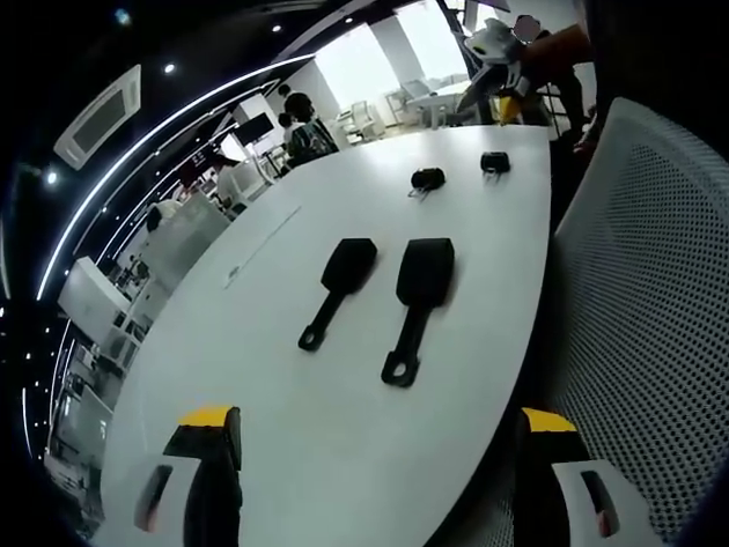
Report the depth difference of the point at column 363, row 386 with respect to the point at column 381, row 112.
-3726 mm
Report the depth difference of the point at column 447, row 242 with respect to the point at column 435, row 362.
51 mm
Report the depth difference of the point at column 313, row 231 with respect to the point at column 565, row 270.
279 mm
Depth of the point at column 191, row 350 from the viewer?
402 mm
